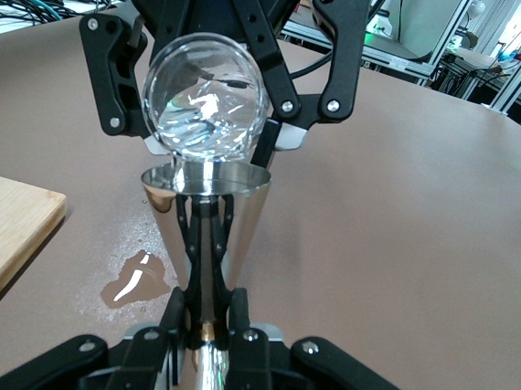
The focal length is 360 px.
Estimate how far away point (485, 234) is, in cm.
42.7
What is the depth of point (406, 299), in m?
0.295
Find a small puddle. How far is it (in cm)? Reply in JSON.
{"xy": [140, 282], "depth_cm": 23.9}
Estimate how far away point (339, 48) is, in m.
0.159
